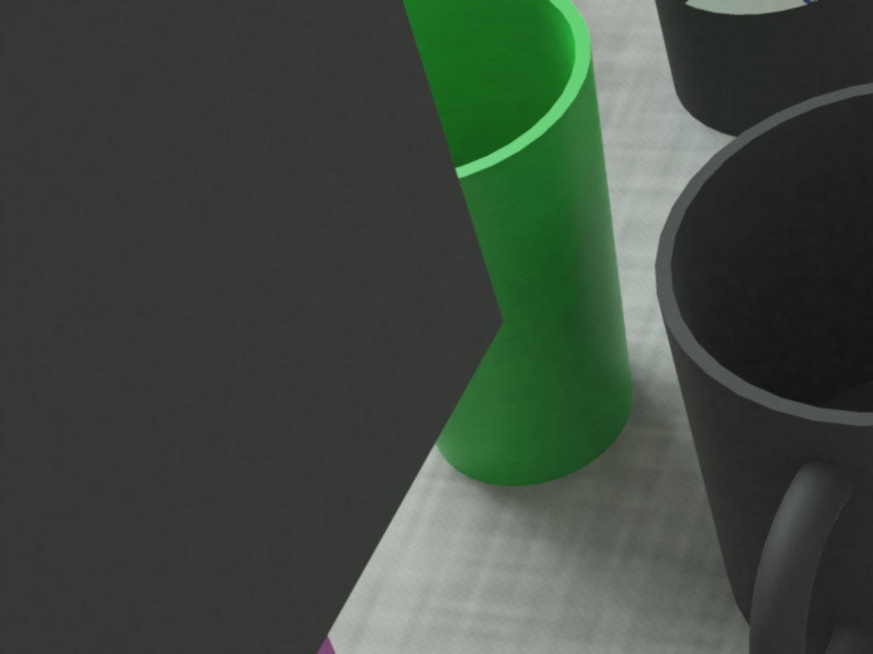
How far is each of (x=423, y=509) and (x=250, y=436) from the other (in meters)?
0.23

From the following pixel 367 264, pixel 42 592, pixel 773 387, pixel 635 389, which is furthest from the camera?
pixel 635 389

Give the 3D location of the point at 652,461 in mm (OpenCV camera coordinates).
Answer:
(47, 29, 558)

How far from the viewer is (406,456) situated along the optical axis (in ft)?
1.24

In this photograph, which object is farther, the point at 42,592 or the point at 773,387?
the point at 773,387

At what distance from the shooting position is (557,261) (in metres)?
0.51

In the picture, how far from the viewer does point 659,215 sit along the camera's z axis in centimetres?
61.1

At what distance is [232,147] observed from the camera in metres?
0.32

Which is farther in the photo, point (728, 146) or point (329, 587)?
point (728, 146)

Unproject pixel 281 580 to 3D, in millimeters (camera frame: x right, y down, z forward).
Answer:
(-21, 35, 350)

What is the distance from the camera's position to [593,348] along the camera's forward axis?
0.54m

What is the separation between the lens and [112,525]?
0.31 m

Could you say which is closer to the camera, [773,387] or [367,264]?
[367,264]

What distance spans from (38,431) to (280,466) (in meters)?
0.06

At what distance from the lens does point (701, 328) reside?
19.77 inches

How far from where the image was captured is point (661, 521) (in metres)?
0.55

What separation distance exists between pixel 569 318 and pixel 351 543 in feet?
0.55

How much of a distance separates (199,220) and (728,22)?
0.987 feet

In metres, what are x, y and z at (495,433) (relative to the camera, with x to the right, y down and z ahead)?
(0.013, 0.023, 0.547)

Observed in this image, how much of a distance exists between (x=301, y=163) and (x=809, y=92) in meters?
0.29

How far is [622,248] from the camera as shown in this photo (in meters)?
0.61

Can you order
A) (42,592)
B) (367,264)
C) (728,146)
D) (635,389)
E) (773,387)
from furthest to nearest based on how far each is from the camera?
(635,389)
(773,387)
(728,146)
(367,264)
(42,592)

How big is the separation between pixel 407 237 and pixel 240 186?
4.7cm
